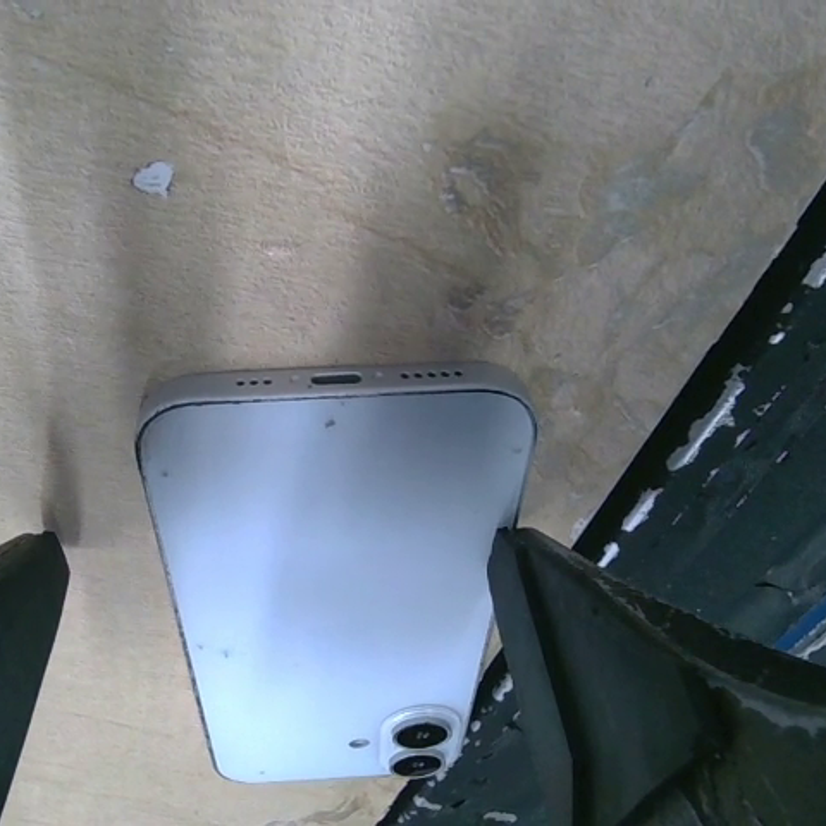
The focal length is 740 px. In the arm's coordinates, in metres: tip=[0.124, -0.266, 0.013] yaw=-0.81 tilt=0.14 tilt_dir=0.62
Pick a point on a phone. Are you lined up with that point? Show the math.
Phone: pixel (336, 474)
Spot straight below the gripper: (280, 545)
Gap right in the picture ≈ 0.010 m
Gap up in the picture ≈ 0.021 m
Picture right, in the arm's axes = (cos(yaw), sin(yaw)) = (cos(-0.81), sin(-0.81)) = (0.689, -0.724)
Picture up, in the arm's axes = (-sin(yaw), cos(yaw)) = (0.724, 0.689)
Move = gap right × picture right + gap up × picture up = 0.010 × (0.689, -0.724) + 0.021 × (0.724, 0.689) = (0.022, 0.007) m
New position = tip + move = (0.124, -0.266) + (0.022, 0.007) = (0.146, -0.259) m
Distance to move = √(0.022² + 0.007²) = 0.023 m
Lined up (within 0.02 m)? 0.023 ≥ 0.02, so no
